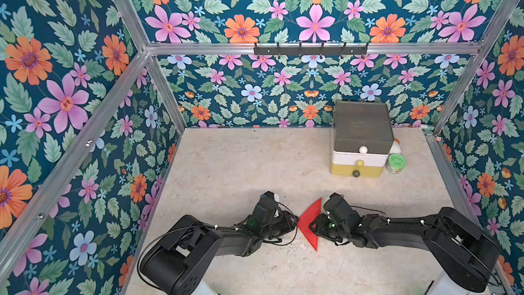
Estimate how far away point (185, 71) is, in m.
1.038
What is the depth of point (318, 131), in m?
1.213
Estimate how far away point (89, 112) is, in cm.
72.6
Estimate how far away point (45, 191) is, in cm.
56.7
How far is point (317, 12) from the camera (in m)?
0.860
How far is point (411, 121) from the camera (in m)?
1.242
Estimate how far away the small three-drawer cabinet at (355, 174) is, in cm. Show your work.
Physical size: about 20.6 cm
Endpoints: (329, 172), (381, 177)
Size in pixels = sqrt((381 - 329)^2 + (177 - 172)^2) = 52 px
Focal length: about 270 px
Distance = focal length * physical size / size in pixels = 270 * 20.6 / 52 = 107.0 cm
